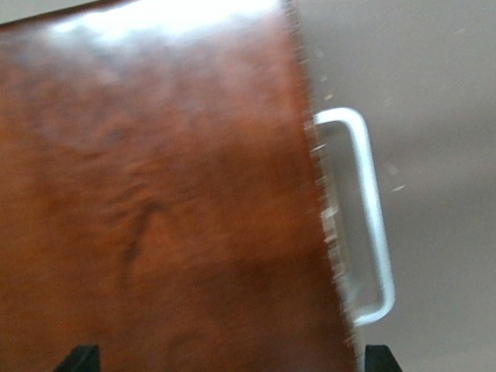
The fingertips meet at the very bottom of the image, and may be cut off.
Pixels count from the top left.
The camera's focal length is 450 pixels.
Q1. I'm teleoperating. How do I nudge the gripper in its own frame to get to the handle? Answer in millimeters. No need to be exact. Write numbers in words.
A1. right ninety-two millimetres / up one hundred seven millimetres / forward three hundred seven millimetres

